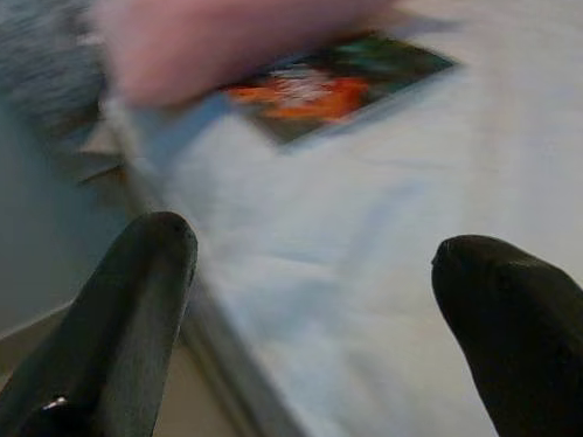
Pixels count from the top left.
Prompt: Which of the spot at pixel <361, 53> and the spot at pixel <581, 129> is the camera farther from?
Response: spot at pixel <361, 53>

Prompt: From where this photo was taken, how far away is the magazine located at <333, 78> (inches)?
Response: 18.3

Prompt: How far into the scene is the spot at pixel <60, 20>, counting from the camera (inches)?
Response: 24.1

